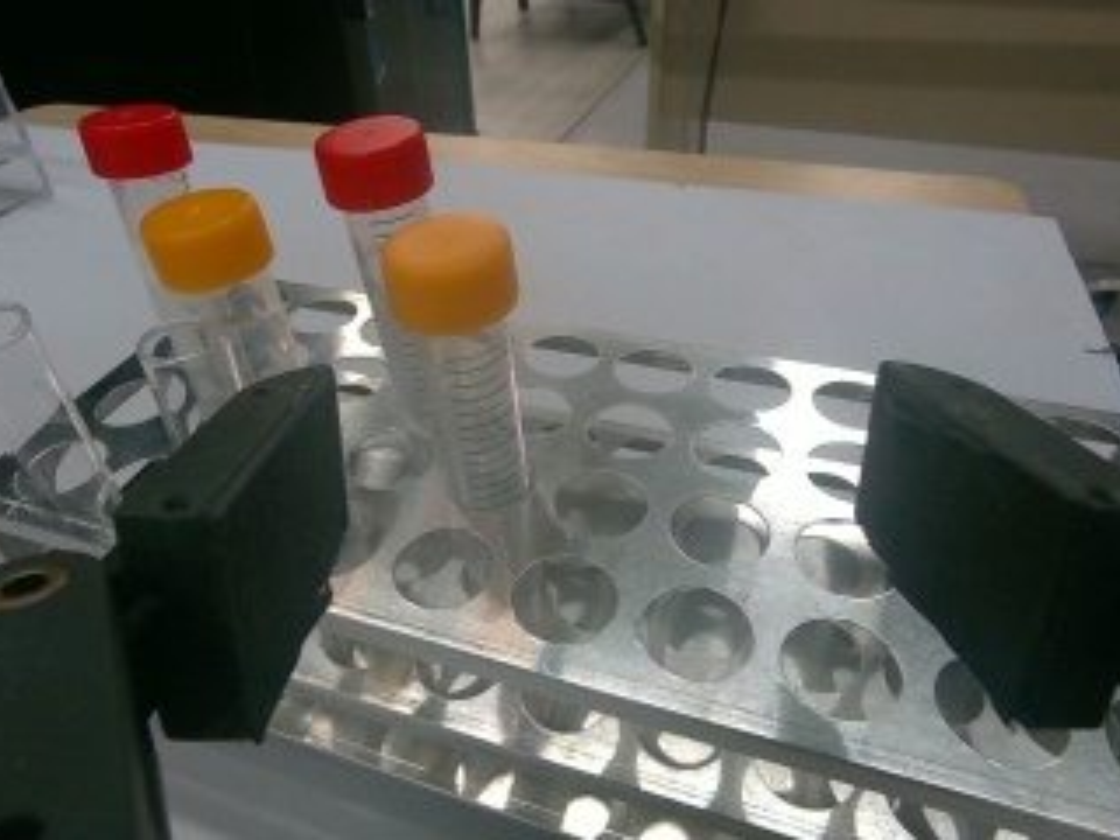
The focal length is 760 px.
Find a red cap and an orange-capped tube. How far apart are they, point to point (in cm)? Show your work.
Red cap: at (372, 152), depth ≈ 13.5 cm
Orange-capped tube: at (449, 253), depth ≈ 11.6 cm
Difference in the image plane ≈ 2.8 cm
Depth difference = 13.5 - 11.6 = 1.9 cm
Total distance = sqrt(difference in the image plane^2 + depth difference^2) = sqrt(2.8^2 + 1.9^2) = 3.4 cm
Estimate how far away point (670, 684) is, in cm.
12.0
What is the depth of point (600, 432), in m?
0.17
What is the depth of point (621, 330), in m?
0.33
